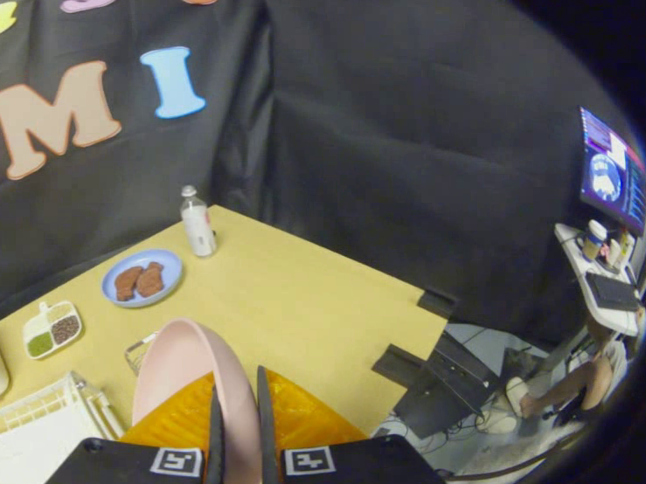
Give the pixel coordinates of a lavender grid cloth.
no lavender grid cloth in this image

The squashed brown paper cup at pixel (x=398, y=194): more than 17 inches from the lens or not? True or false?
no squashed brown paper cup in view

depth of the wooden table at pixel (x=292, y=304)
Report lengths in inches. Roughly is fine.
22

